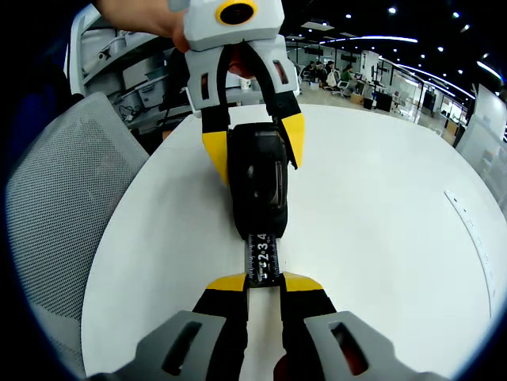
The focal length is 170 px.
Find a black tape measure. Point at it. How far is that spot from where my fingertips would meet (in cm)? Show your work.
Where the fingertips would meet: at (263, 272), depth ≈ 12.5 cm
Black tape measure: at (263, 269), depth ≈ 11.6 cm
Forward = object depth - fingertip depth = 11.6 - 12.5 = -0.9 cm
Right of the fingertips ≈ -0.1 cm
Down from the fingertips ≈ -0.7 cm
Total distance = √(forward² + right² + down²) = √((-0.9)² + (-0.1)² + (-0.7)²) = 1.1 cm
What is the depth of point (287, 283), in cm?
9.0
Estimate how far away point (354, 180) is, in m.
0.21
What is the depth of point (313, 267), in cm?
13.1
